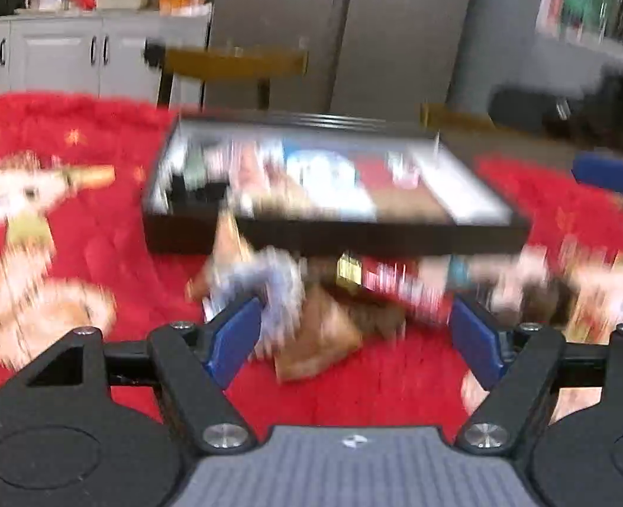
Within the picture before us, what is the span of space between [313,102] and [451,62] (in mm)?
563

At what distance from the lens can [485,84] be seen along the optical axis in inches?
57.43

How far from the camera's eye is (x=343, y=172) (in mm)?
473

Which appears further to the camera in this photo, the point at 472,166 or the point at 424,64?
the point at 424,64

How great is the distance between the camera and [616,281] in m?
0.358

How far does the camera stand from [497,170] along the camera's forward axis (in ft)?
1.799

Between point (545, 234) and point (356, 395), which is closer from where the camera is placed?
point (356, 395)

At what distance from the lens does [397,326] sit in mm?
289

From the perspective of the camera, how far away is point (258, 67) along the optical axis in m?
1.124

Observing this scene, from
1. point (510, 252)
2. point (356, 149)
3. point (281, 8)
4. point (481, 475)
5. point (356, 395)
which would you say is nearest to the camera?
point (481, 475)

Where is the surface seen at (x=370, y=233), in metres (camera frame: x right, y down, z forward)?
(0.045, -0.016, 0.338)

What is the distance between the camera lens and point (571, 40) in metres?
1.035

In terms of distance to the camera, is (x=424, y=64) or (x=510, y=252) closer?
(x=510, y=252)

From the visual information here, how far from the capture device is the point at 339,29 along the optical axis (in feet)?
4.539

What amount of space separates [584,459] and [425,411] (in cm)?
19.0

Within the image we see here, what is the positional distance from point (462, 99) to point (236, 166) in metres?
1.431

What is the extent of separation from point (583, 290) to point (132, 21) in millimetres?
1806

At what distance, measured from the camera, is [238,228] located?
1.029ft

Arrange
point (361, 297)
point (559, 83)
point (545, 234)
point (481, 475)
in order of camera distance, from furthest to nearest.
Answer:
point (559, 83), point (545, 234), point (361, 297), point (481, 475)

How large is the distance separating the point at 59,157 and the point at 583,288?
0.546m

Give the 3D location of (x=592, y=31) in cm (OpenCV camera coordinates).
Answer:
(83.8, -65.2, 100.8)

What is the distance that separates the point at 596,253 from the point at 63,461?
0.483 m

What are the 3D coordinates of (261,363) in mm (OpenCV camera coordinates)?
(-30, 64, 252)
